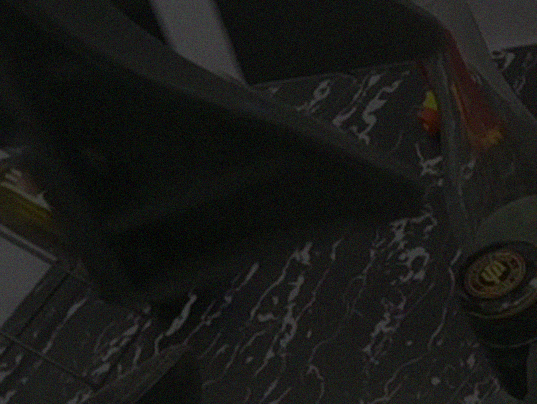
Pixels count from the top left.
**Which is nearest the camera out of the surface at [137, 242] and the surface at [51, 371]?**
The nearer one is the surface at [137, 242].

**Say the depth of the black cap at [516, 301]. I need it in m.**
About 0.208 meters.

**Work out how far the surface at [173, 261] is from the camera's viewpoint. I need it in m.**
It's 0.205 meters away.

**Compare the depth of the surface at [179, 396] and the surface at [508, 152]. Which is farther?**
the surface at [508, 152]

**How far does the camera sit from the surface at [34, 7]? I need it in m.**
Roughly 0.162 meters from the viewpoint.

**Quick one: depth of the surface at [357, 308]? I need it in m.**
Its depth is about 0.659 meters.

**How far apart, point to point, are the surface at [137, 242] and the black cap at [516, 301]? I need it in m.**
About 0.104 meters.

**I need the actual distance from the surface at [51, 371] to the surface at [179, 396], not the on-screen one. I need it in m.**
That's roughly 0.740 meters.

